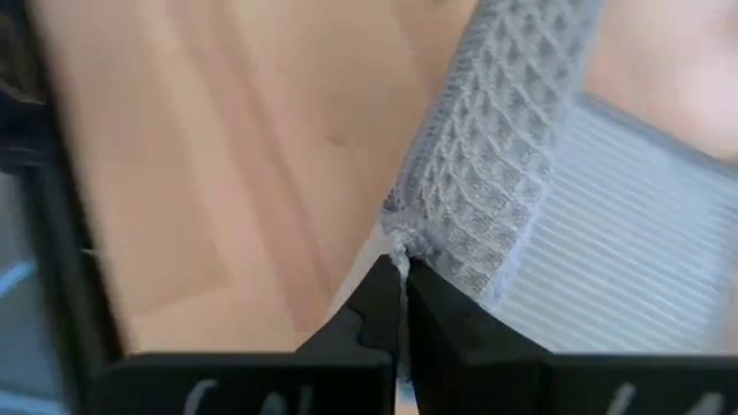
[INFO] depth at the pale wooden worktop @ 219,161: 19 cm
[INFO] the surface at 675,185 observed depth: 24 cm
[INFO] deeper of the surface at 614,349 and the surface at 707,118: The surface at 707,118
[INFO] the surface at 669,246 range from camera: 23 cm
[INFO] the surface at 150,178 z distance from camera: 19 cm
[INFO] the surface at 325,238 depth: 19 cm
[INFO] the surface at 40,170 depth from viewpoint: 18 cm
